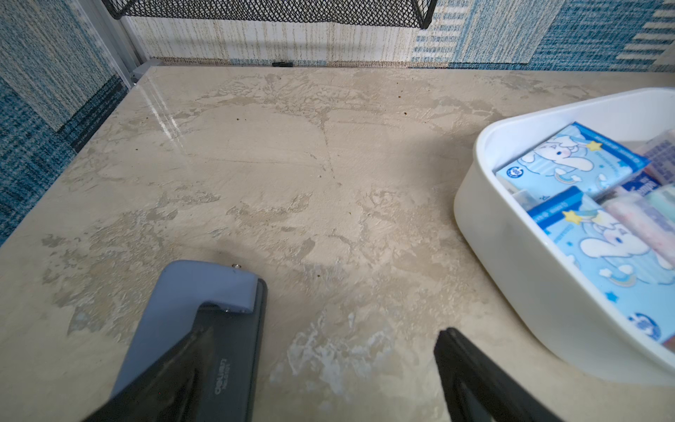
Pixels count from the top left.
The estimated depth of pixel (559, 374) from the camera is 14.1 cm.
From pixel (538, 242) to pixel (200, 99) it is 34.9 cm.
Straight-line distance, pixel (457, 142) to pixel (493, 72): 17.9 cm.
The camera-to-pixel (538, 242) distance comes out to 12.1 cm.
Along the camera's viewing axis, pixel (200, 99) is 29.7 cm out.
